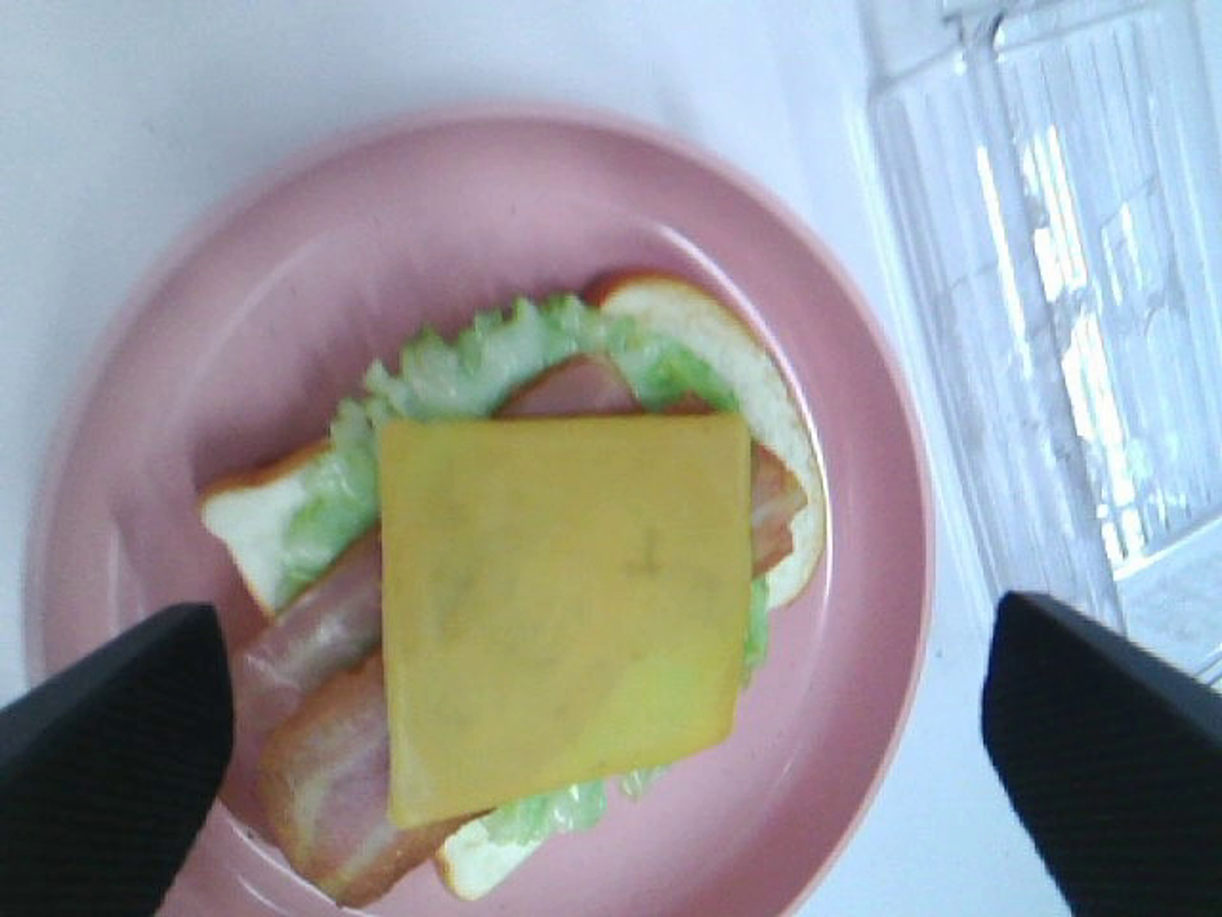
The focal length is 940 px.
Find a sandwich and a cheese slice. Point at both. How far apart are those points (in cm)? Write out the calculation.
Sandwich: pixel (638, 344), depth: about 21.7 cm
Cheese slice: pixel (566, 558), depth: about 20.5 cm
Gap across the image: about 5.0 cm
Depth gap = 21.7 - 20.5 = 1.2 cm
Straight-line distance = sqrt(gap across the image^2 + depth gap^2) = sqrt(5.0^2 + 1.2^2) = 5.1 cm
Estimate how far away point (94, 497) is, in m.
0.188
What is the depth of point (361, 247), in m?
0.210
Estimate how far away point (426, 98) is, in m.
0.223
